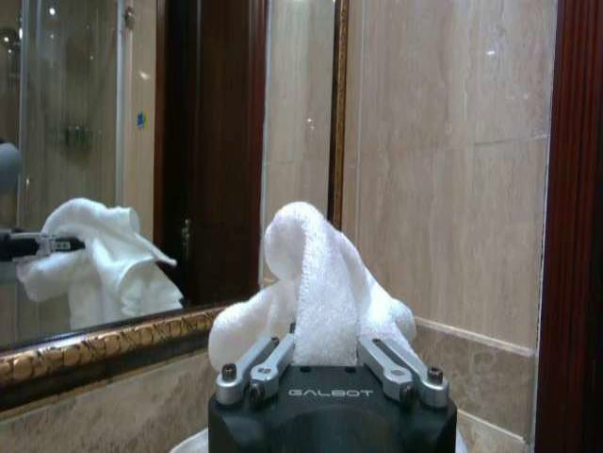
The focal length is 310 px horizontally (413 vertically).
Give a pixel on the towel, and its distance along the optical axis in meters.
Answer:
(315, 297), 0.185 meters

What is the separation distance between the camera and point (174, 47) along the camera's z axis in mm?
1396

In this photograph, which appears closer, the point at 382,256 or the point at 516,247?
the point at 516,247

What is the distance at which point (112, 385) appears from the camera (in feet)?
1.191

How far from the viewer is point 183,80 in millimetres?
1420

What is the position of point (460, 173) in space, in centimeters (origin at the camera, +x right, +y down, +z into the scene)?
(31.3, -8.5, 61.9)

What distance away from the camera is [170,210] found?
1.400m

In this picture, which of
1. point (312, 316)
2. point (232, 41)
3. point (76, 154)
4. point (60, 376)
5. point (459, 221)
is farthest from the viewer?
point (76, 154)

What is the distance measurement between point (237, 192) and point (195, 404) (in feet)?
2.665

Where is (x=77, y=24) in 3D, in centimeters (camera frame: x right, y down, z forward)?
(-132.7, -89.5, 178.4)

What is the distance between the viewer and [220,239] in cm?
127.0

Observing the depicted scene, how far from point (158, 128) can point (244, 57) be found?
1.660 feet

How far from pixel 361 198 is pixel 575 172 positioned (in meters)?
0.400

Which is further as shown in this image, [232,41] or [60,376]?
[232,41]

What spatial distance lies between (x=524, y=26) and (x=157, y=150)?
52.86 inches

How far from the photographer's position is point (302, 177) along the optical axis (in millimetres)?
873

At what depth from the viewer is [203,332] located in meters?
0.443

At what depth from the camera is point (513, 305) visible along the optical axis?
21.97 inches
